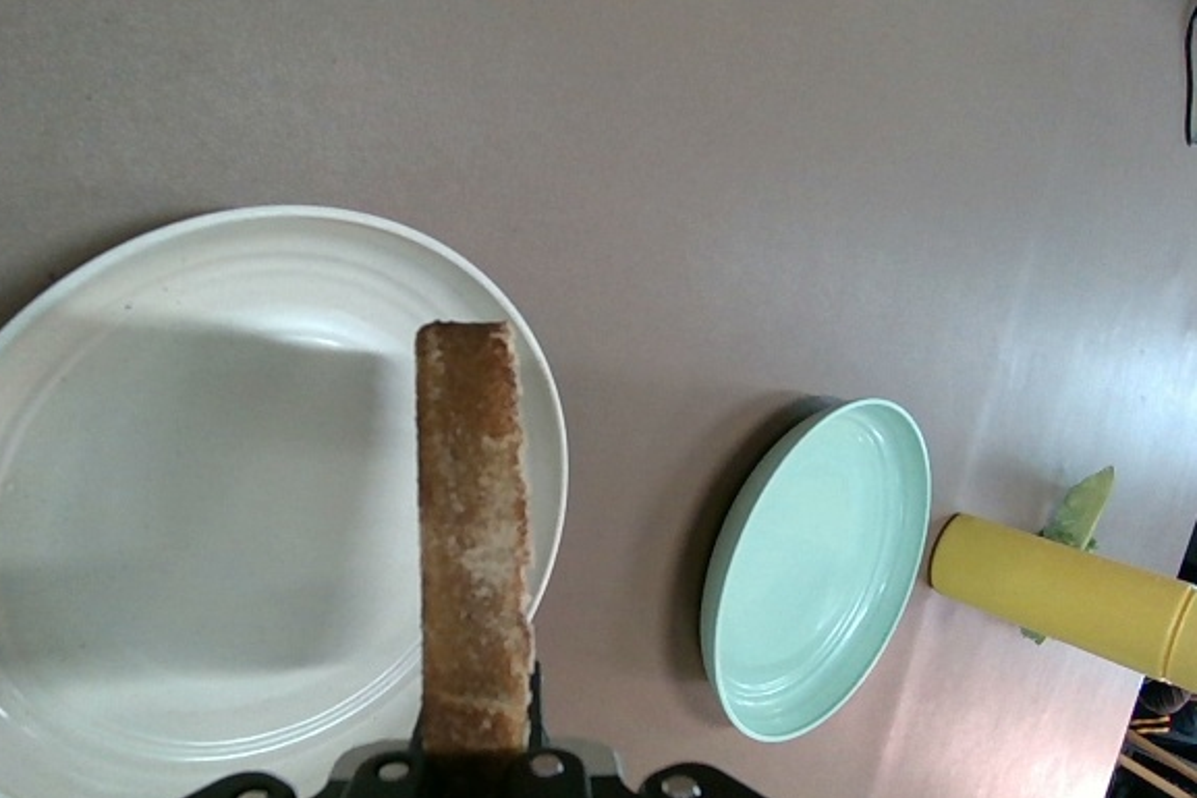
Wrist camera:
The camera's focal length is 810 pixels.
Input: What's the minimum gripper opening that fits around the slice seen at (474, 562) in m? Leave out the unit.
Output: 0.017
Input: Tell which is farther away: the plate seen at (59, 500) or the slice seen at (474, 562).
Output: plate
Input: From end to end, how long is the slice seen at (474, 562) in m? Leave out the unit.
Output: 0.067
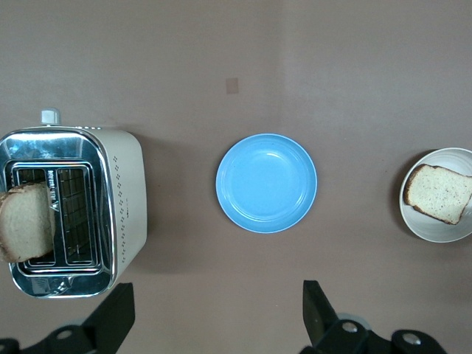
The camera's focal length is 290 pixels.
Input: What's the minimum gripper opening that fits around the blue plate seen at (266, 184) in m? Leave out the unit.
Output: 0.200
